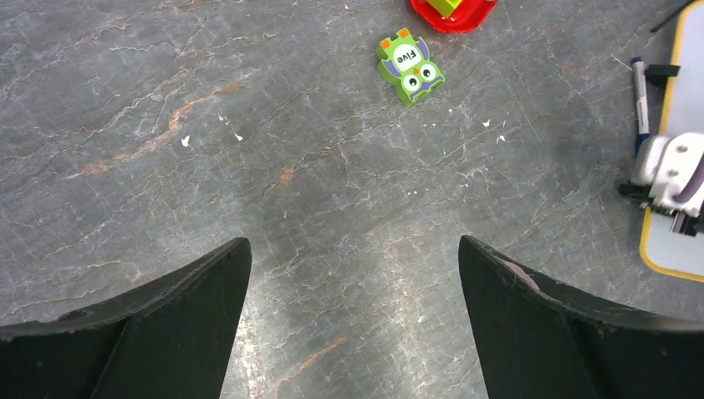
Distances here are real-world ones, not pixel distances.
[request] Please determine how far apart the point at (207, 374) and the point at (680, 291) are. No need to be exact. Spell it out.
[reply] Fifty-eight centimetres.
[request] Please determine how far apart the point at (118, 368) and the point at (161, 170) are. No need to be exact. Spell it out.
[reply] Twenty-nine centimetres.
[request] Please determine how far apart the point at (666, 56) and the point at (525, 199) are. No need to be exact. Spell it out.
[reply] Thirty centimetres.
[request] depth from camera for the point at (525, 199)
No need to be exact. Spell it out.
[reply] Forty-one centimetres.
[request] Find the difference in distance from the camera, the point at (666, 56) versus the point at (207, 374). No need to be exact. Spell it out.
[reply] Thirty-seven centimetres.
